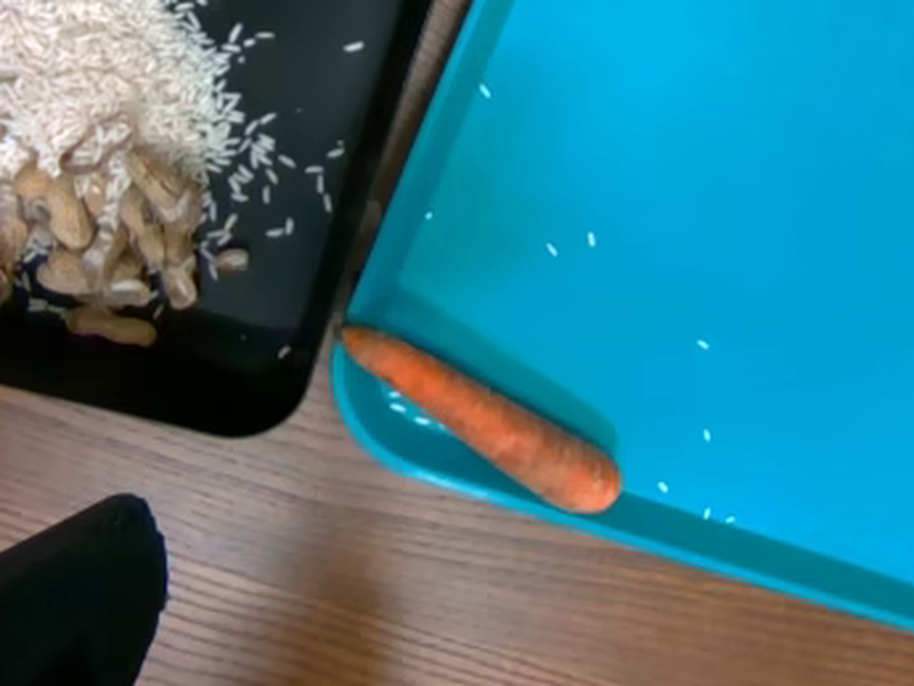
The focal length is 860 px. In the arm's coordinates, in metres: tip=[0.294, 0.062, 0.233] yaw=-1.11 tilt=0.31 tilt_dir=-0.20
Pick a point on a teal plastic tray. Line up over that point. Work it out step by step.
Teal plastic tray: at (886, 202)
Going straight down, the gripper lands at: (451, 199)
Offset right in the picture ≈ 0.178 m
Offset up in the picture ≈ -0.004 m
Picture right, in the arm's axes = (cos(yaw), sin(yaw)) = (cos(-1.11), sin(-1.11)) = (0.445, -0.896)
Picture up, in the arm's axes = (-sin(yaw), cos(yaw)) = (0.896, 0.445)
Move = offset right · picture right + offset up · picture up = 0.178 · (0.445, -0.896) + (-0.004) · (0.896, 0.445) = (0.076, -0.161) m
Goal = tip + move = (0.294, 0.062) + (0.076, -0.161) = (0.370, -0.099) m
Length of the move = √(0.076² + (-0.161)²) = 0.178 m
Lined up already (within 0.02 m)? 0.178 ≥ 0.02, so no
